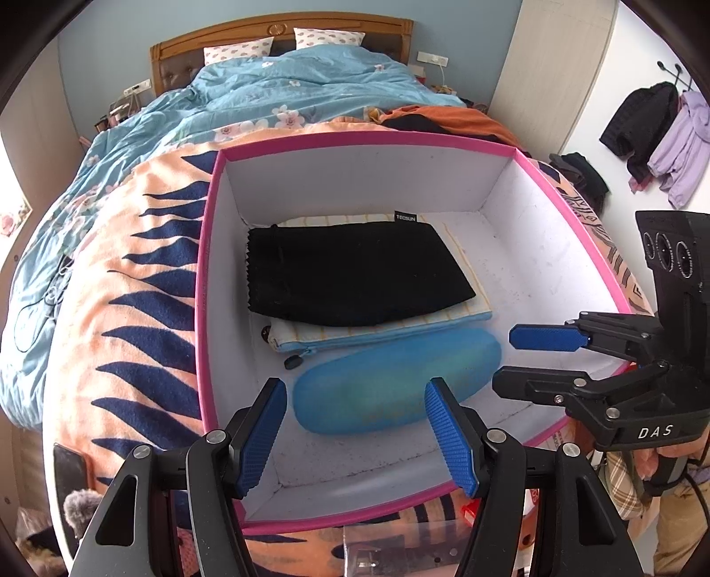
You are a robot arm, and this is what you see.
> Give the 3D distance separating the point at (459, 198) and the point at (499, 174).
0.059 metres
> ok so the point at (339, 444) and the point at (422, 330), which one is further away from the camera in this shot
the point at (422, 330)
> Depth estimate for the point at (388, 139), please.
0.200 metres
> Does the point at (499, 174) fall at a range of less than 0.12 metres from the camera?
no
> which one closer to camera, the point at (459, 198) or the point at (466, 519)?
the point at (466, 519)
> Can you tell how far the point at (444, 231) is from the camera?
0.267 metres
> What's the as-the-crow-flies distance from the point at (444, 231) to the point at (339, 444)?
0.224 metres
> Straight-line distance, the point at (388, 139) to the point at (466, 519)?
0.317 metres
